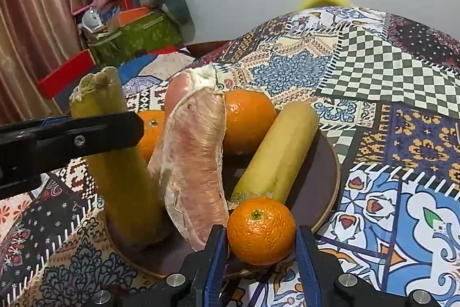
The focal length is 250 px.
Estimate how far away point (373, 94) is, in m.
0.268
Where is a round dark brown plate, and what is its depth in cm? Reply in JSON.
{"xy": [322, 180], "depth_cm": 17.0}
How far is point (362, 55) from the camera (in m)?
0.330
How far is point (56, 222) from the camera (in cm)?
19.1
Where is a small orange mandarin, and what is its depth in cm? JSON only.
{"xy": [261, 231], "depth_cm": 11.2}
